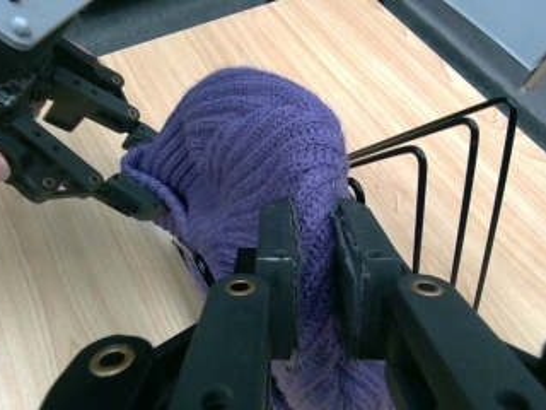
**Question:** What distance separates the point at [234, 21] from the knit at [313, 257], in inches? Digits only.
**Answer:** 16.9

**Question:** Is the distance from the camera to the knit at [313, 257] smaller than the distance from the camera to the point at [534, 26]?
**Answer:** yes

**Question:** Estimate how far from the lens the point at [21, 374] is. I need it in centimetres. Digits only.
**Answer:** 25.9

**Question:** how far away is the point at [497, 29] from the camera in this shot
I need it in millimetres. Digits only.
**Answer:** 1245

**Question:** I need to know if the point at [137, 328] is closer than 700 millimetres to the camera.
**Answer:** yes

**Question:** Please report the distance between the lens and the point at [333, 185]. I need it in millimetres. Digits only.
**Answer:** 108

